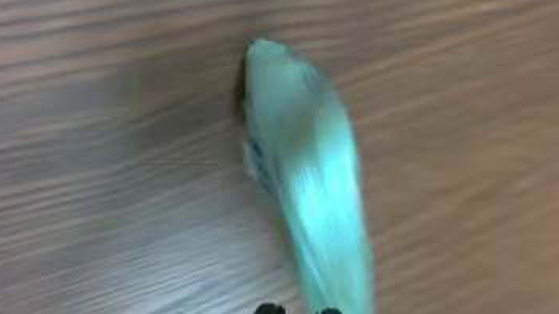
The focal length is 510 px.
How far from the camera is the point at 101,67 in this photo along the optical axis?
212mm

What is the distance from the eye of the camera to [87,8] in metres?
0.204

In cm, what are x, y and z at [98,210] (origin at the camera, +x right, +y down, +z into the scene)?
(-7.8, 2.3, 22.9)

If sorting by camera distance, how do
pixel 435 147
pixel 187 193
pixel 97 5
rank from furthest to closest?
pixel 435 147 > pixel 187 193 > pixel 97 5

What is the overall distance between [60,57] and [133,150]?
4.7 centimetres

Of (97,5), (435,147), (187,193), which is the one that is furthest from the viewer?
(435,147)

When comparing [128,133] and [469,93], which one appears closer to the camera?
[128,133]

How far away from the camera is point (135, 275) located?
242mm

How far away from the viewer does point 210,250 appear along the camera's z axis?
0.810ft

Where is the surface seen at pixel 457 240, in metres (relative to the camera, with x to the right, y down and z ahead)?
(0.099, 0.046, 0.278)

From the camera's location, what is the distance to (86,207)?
0.747 ft

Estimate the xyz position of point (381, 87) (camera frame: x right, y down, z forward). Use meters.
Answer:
(0.049, -0.033, 0.241)

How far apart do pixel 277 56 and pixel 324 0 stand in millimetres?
35

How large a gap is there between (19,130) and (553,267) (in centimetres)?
29.6

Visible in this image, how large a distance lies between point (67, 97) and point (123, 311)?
10.4cm

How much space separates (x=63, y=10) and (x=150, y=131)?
5.8 centimetres

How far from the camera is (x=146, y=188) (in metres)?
0.231

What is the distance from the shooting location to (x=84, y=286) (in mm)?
238

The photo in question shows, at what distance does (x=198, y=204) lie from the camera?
0.782 ft

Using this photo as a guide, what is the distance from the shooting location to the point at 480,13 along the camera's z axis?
0.791ft

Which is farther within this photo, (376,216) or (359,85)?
(376,216)

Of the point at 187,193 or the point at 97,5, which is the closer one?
the point at 97,5

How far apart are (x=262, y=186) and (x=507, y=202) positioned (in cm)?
14.1
